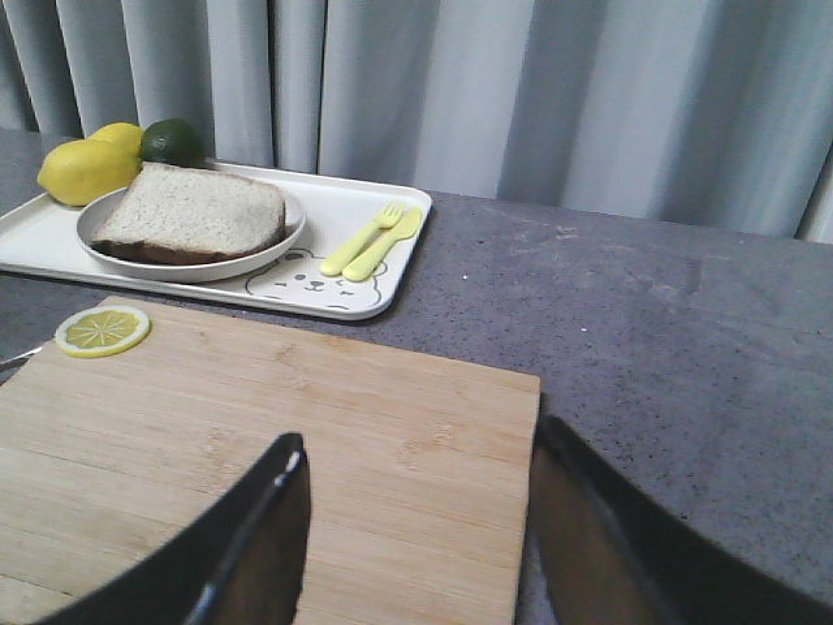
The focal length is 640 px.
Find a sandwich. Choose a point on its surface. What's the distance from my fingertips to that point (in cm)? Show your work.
Where the fingertips would meet: pixel (428, 473), depth: about 11.7 cm
Sandwich: pixel (180, 215), depth: about 53.3 cm
Ahead = object depth - fingertip depth = 53.3 - 11.7 = 41.6 cm
Right of the fingertips: about -19.5 cm
Down from the fingertips: about -10.0 cm
Straight-line distance = sqrt(ahead^2 + right^2 + down^2) = sqrt(41.6^2 + (-19.5)^2 + (-10.0)^2) = 47.0 cm
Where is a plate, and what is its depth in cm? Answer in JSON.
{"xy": [186, 274], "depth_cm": 50.6}
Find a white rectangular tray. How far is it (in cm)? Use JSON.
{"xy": [39, 244], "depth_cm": 56.6}
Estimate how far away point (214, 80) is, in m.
0.760
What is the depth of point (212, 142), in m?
0.824
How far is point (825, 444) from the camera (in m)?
0.416
